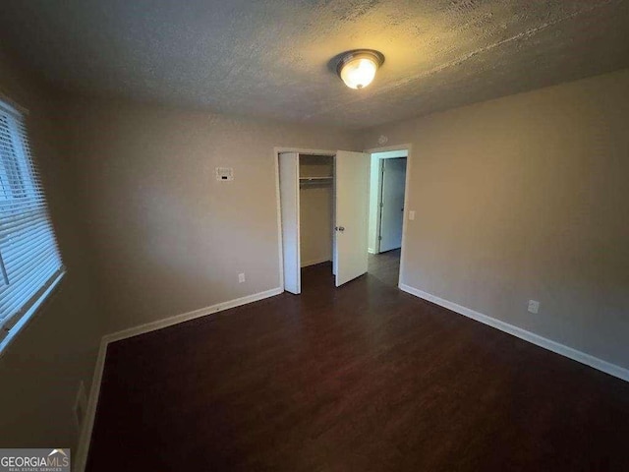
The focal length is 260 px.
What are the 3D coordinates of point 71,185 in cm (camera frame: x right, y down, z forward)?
(-202, -42, 215)

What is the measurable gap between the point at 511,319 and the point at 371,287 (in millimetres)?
1607

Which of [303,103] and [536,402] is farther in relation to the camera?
[303,103]

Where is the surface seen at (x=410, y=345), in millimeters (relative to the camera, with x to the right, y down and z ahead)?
(892, 1020, 2414)

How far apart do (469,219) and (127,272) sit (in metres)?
3.51

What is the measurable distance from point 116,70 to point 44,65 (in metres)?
0.37

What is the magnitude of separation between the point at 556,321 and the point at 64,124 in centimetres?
446

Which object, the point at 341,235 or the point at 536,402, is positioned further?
the point at 341,235

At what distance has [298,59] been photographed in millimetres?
1549

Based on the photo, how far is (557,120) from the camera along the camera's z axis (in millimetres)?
2090

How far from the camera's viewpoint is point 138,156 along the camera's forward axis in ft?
7.85

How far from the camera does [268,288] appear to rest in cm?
346

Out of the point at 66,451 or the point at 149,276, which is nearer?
the point at 66,451

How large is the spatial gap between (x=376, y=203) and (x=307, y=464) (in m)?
4.40

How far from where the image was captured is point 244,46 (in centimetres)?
140

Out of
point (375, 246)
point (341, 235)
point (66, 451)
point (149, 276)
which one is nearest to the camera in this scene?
point (66, 451)

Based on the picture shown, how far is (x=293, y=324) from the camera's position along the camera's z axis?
9.14 ft

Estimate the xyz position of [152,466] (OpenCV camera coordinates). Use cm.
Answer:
(-88, 126, 141)

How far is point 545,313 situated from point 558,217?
0.87m

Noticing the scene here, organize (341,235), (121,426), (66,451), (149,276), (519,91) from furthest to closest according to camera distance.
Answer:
(341,235) > (149,276) > (519,91) > (121,426) > (66,451)

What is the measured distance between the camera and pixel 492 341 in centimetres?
246

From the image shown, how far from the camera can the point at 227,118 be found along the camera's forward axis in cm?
278

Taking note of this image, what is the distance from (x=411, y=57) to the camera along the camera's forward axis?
1560mm
